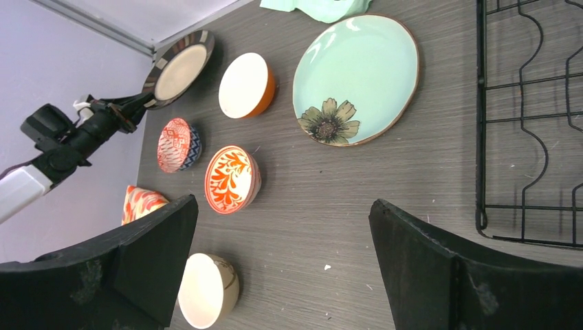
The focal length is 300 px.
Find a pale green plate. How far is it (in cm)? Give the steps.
Pixel: (357, 71)
Opposite edges: (317, 141), (392, 20)
Size in pixels = √((392 - 317)² + (141 - 20)²) = 142 px
True size ≈ 19.3 cm
Distance from the camera = focal length · true size / size in pixels = 300 · 19.3 / 142 = 40.8 cm
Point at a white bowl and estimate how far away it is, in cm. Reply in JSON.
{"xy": [209, 287], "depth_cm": 53.4}
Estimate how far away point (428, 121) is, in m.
0.372
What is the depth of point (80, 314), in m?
0.067
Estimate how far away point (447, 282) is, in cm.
7.8
